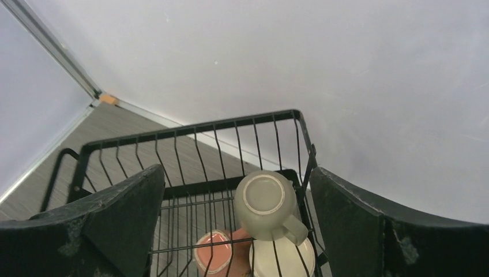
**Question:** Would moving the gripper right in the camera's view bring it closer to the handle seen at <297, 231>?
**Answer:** yes

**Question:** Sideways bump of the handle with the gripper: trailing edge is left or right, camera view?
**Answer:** left

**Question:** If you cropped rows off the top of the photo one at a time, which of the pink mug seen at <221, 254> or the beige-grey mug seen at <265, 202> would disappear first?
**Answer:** the beige-grey mug

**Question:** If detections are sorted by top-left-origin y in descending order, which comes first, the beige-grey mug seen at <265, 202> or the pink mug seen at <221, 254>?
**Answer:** the pink mug

